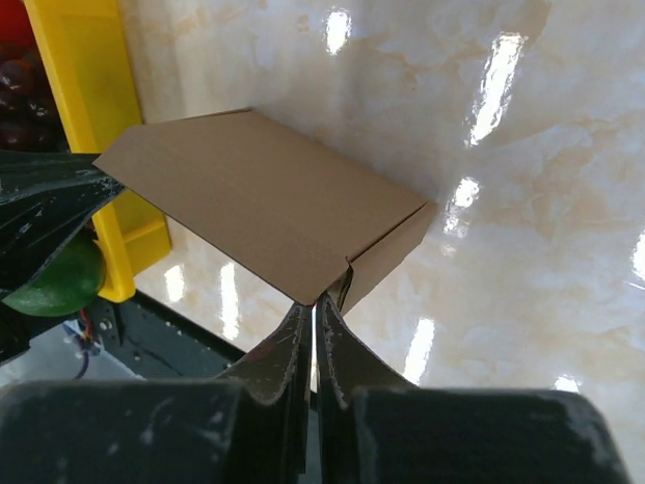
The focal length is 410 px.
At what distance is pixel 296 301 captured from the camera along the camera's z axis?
0.130 meters

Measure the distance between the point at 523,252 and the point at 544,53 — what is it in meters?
0.090

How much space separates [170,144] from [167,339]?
297mm

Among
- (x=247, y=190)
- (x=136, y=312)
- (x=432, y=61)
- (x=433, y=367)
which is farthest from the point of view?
(x=136, y=312)

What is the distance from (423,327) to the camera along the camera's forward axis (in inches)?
9.85

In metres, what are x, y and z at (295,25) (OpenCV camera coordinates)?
(-0.014, -0.114, 0.215)

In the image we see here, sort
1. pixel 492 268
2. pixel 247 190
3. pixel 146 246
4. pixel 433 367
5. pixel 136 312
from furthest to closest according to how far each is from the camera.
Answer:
pixel 136 312 > pixel 146 246 > pixel 433 367 > pixel 492 268 > pixel 247 190

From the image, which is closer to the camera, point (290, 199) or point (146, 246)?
point (290, 199)

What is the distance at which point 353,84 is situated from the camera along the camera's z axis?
211mm

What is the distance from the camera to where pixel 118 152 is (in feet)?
0.588

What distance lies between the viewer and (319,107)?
8.93 inches

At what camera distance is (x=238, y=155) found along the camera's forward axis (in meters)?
0.191

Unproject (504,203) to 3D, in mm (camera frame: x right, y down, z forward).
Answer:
(88, -19, 195)

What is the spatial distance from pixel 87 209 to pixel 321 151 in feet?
0.401

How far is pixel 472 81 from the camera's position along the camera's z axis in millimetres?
182

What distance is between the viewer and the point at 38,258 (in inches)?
7.65

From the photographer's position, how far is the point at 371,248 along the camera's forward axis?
0.515ft

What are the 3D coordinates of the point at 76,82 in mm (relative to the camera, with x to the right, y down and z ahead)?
(-149, -97, 247)

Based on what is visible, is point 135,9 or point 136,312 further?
point 136,312

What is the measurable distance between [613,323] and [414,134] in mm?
132

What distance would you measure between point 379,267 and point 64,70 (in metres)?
0.219

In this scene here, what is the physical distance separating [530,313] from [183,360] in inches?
13.42
